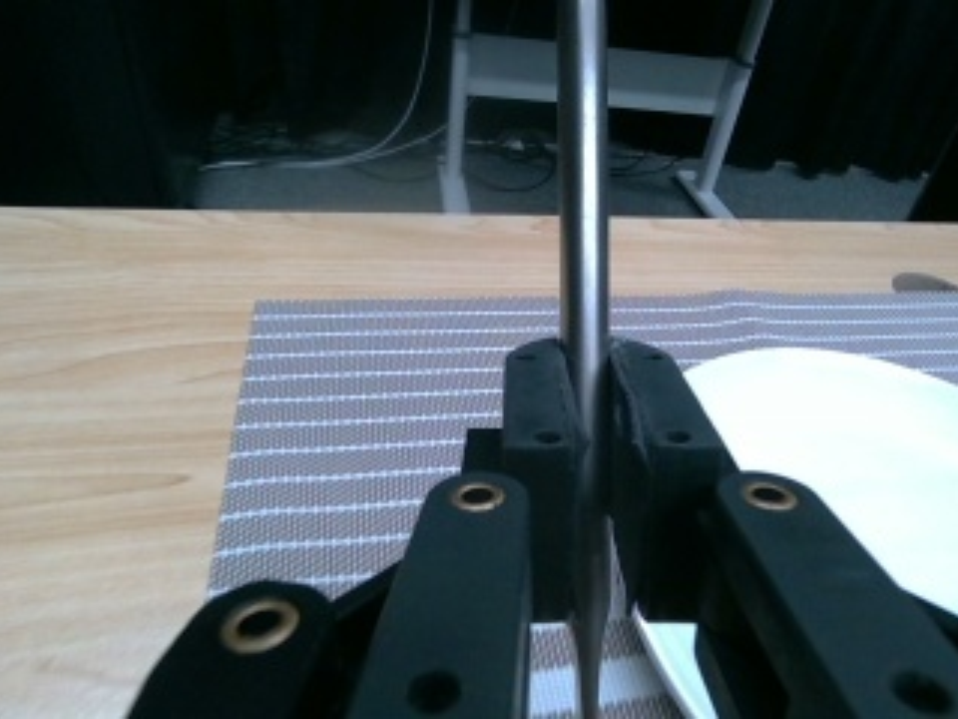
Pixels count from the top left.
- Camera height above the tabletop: 0.179 metres.
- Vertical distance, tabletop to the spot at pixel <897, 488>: 0.000 metres.
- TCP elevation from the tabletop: 0.101 metres.
